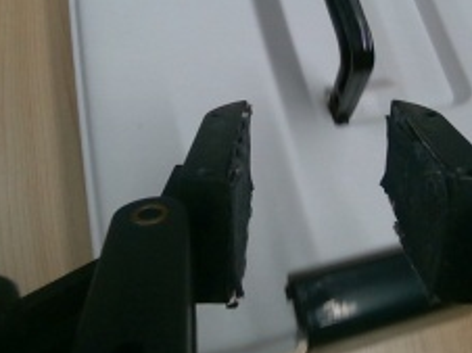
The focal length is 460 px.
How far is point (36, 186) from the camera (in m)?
0.276
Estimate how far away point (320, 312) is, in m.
0.140
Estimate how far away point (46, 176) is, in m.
0.279
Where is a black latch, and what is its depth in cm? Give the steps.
Position in the image: (351, 291)
Opposite edges: (351, 260), (373, 329)
Apparent size = √((373 - 351)² + (329 - 260)²) = 72 px
Real size ≈ 2.2 cm
Depth = focal length · real size / apparent size = 460 · 2.2 / 72 = 14.1 cm
